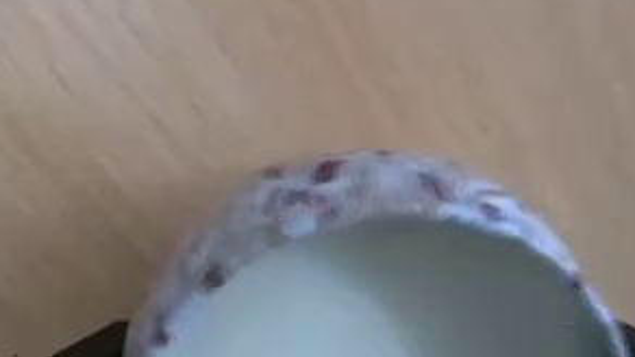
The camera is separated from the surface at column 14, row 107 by 0.237 meters.
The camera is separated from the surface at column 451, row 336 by 0.087 meters.
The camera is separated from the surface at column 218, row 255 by 0.078 meters.
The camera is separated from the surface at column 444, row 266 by 0.084 meters.
